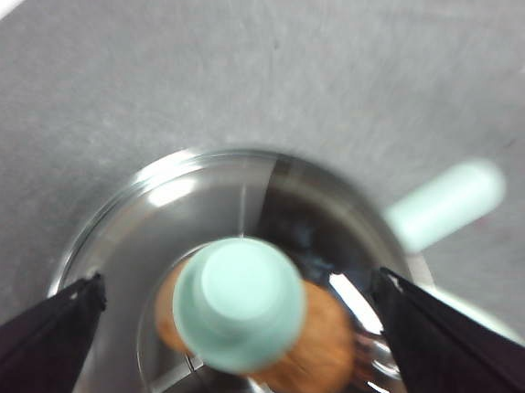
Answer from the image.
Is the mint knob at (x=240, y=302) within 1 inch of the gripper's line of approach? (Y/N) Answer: Y
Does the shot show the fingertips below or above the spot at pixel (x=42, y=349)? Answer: In the shot, the fingertips are above the spot at pixel (x=42, y=349).
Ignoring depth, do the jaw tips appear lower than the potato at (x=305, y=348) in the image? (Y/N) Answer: N.
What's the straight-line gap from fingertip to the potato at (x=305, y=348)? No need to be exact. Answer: 3 inches from the fingertips.
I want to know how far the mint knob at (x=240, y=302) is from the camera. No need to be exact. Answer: It's about 5 inches away.
